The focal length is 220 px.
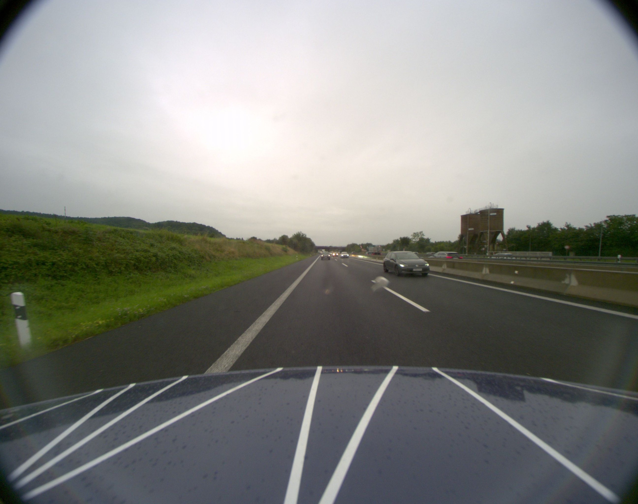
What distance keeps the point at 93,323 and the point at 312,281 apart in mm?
8675

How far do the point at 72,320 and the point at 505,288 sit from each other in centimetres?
1436

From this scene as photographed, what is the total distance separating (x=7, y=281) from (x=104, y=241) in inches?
212

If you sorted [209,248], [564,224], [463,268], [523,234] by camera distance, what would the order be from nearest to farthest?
[463,268], [209,248], [564,224], [523,234]

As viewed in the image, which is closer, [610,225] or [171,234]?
[171,234]

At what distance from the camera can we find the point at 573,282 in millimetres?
6707

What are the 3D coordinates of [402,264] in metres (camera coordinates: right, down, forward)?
(5.11, 0.64, 13.93)

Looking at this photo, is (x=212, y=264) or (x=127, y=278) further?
(x=212, y=264)

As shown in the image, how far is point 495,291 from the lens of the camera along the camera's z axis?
8.27m

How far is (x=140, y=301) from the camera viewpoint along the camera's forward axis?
25.6 feet

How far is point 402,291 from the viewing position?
9022mm

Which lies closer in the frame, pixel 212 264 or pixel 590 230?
pixel 212 264

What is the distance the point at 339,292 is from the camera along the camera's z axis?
920 cm

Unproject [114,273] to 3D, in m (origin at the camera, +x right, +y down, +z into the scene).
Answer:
(-8.82, 0.81, 9.61)

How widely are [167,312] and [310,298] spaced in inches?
175

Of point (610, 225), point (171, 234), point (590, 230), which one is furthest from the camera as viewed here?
point (590, 230)

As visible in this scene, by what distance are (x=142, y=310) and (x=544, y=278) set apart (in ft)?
41.6

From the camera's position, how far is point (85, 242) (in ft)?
31.7

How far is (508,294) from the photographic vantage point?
25.6 feet

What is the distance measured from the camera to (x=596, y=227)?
173 ft

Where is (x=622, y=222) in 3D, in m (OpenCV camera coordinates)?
(67.35, -7.07, 49.92)

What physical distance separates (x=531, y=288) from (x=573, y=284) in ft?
4.08

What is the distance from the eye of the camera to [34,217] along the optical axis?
43.5 feet
